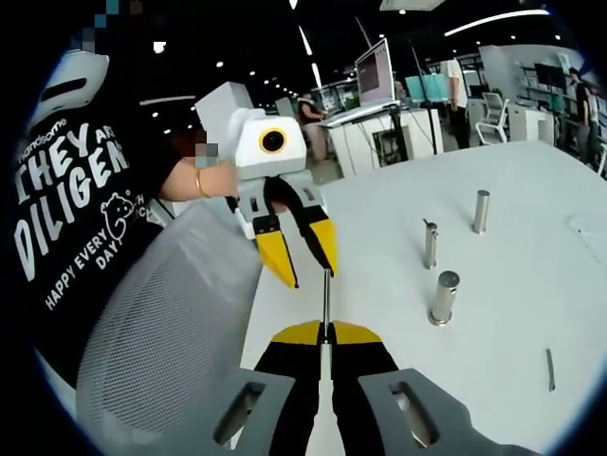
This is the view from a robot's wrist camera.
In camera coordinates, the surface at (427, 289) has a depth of 203 millimeters.
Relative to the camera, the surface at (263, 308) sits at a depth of 265 millimeters.
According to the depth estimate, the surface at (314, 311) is 236 millimeters from the camera.
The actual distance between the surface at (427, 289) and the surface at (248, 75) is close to 5087 millimeters.
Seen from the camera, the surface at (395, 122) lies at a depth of 724 millimeters.
